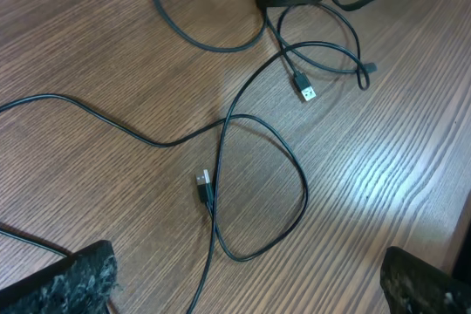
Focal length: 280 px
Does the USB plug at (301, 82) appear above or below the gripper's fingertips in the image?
Above.
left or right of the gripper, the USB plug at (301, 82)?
Right.
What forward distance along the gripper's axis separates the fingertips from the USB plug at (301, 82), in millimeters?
252 mm.
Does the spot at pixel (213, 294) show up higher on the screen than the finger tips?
No.
